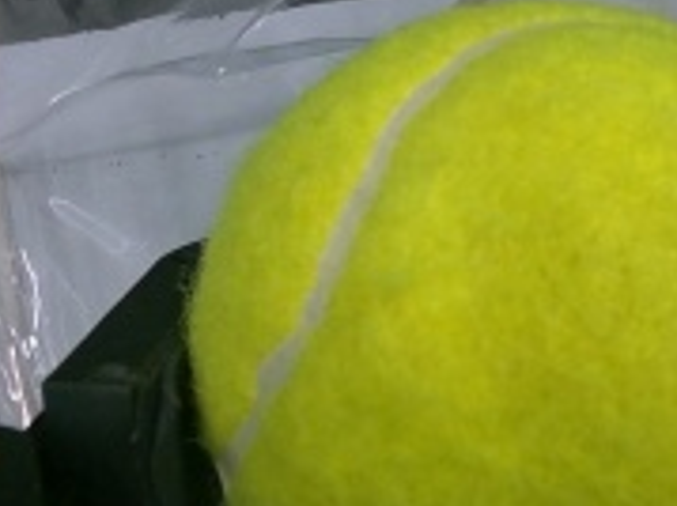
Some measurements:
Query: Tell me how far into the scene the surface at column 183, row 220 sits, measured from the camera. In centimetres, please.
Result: 36.5 centimetres.
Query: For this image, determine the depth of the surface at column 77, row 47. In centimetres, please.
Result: 38.7 centimetres.
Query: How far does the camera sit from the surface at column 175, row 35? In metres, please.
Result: 0.393 metres.
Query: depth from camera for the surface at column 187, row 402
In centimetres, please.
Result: 7.6 centimetres.
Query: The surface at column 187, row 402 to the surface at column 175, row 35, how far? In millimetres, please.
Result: 341 millimetres.
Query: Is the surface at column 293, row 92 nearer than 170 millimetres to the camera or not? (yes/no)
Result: No.
